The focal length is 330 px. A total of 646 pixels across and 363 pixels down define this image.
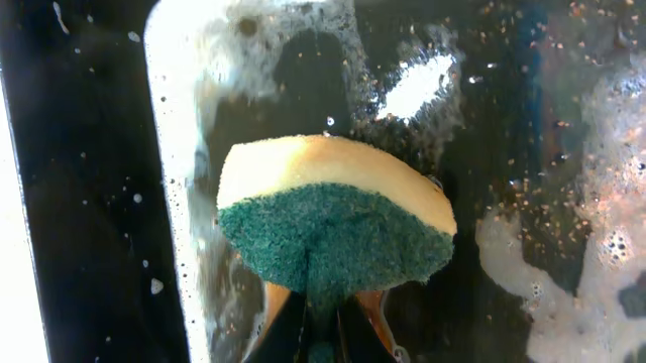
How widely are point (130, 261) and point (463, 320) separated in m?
0.096

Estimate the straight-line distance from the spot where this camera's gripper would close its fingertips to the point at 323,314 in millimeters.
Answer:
14

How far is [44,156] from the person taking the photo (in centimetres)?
7.4

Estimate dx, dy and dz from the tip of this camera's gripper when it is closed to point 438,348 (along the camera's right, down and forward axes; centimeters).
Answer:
(3.5, 1.4, 0.0)

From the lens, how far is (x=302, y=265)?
0.277ft

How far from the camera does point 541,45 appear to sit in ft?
0.275

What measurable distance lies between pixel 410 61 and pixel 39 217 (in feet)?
0.323

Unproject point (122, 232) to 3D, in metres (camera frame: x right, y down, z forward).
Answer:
(-0.055, 0.015, 0.091)

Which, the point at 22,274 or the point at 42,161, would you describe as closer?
the point at 42,161

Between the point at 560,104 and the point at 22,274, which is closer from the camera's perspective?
the point at 560,104

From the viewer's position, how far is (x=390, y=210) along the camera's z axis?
80 millimetres

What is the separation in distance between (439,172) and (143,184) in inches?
3.43

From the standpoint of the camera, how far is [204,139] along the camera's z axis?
0.103 meters

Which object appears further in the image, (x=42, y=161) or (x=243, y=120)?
(x=243, y=120)

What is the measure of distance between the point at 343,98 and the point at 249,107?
29mm

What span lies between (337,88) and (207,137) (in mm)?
44

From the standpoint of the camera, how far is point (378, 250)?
0.272ft

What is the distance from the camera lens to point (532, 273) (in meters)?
0.089

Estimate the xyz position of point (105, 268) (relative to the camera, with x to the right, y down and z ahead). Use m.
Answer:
(-0.056, 0.023, 0.085)

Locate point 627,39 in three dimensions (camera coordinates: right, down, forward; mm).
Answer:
(75, -35, 80)

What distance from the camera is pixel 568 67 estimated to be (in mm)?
83

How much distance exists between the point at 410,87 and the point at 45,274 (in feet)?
0.327

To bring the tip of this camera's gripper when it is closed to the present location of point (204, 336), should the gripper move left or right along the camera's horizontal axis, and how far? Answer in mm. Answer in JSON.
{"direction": "left", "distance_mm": 38}

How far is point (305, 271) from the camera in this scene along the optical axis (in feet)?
0.279
